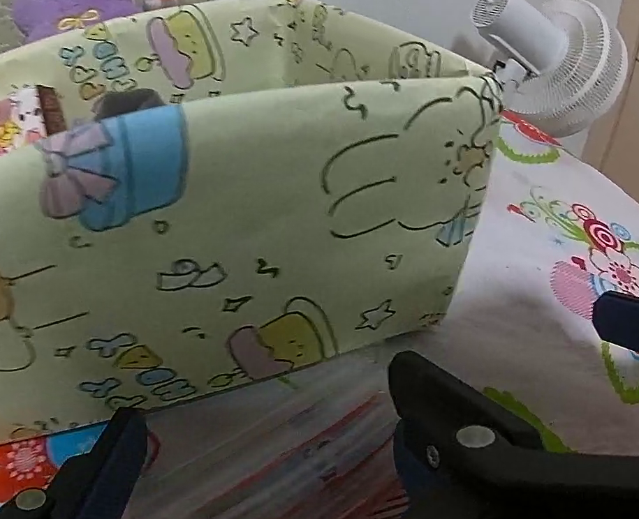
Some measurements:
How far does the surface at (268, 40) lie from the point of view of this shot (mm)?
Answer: Approximately 203 mm.
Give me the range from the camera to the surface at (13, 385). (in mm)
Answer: Approximately 90 mm.
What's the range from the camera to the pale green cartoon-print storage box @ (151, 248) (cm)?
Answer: Approximately 8.4 cm.
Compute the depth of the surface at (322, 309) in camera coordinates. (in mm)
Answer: Approximately 119 mm.
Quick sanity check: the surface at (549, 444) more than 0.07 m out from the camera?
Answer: Yes.
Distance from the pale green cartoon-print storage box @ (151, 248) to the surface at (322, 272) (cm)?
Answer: Approximately 4.4 cm.
